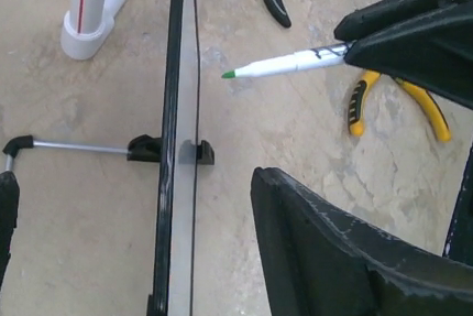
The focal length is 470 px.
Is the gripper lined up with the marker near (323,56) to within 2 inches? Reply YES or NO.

NO.

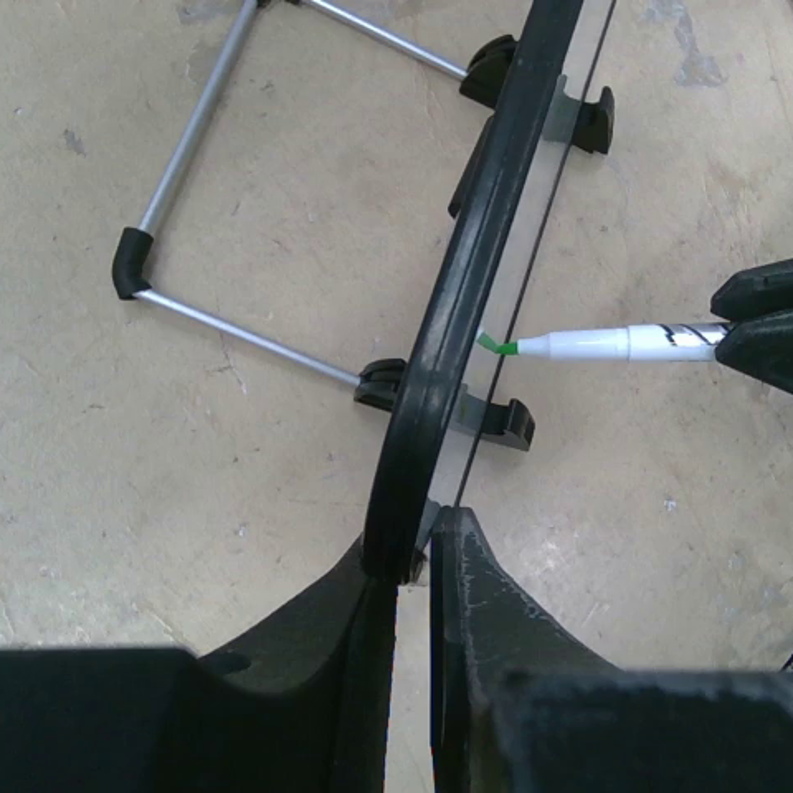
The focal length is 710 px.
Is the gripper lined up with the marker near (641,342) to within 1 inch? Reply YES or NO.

NO.

